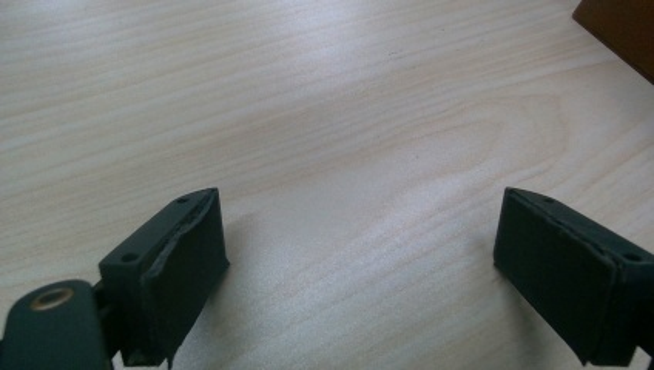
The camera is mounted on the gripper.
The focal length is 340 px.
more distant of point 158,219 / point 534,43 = point 534,43
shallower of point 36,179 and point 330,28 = point 36,179
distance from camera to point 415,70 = 5.5in
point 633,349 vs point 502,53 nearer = point 633,349
